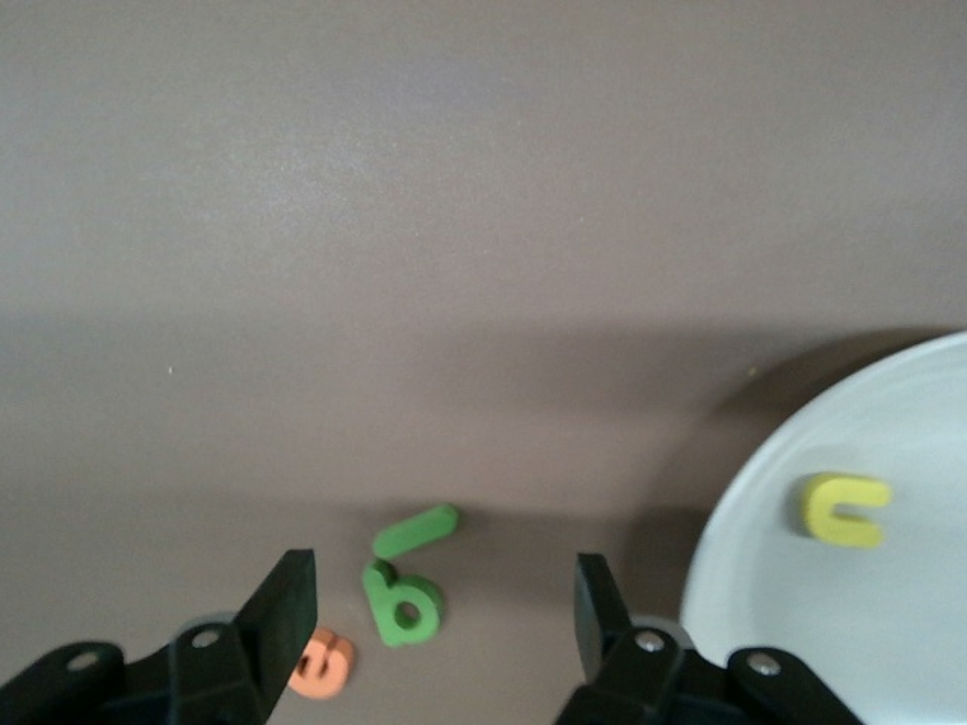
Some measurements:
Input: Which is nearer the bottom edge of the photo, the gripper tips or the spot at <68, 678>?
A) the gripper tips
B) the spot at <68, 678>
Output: B) the spot at <68, 678>
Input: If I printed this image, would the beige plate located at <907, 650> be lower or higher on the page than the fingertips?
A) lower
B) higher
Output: A) lower
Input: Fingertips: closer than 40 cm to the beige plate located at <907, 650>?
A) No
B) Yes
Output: B) Yes
